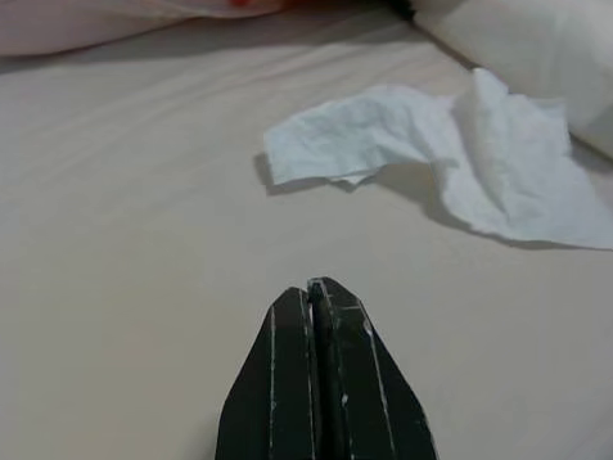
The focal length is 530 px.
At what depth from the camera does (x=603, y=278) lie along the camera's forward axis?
0.241m

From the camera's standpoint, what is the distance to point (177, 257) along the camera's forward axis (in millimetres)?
241

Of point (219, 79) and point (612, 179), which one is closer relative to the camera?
point (612, 179)

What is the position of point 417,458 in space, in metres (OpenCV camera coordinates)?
(0.014, 0.029, 0.066)

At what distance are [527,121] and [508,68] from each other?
0.165ft

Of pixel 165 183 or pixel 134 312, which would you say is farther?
pixel 165 183

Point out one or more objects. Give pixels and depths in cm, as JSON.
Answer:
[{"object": "crumpled white tissue", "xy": [460, 157], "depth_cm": 25.9}]

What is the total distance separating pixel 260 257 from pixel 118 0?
0.597ft

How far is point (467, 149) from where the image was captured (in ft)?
0.864

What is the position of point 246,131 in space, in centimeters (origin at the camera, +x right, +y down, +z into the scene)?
(-3.4, -5.5, 29.4)

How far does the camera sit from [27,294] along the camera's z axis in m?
0.229

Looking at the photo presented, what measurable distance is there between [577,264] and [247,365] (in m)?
0.211

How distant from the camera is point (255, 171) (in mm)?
274

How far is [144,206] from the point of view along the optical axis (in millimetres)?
261

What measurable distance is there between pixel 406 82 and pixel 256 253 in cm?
15.5

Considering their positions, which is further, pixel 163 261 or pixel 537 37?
pixel 537 37

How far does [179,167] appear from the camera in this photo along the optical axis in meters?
0.278

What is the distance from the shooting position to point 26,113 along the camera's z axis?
30.9 centimetres
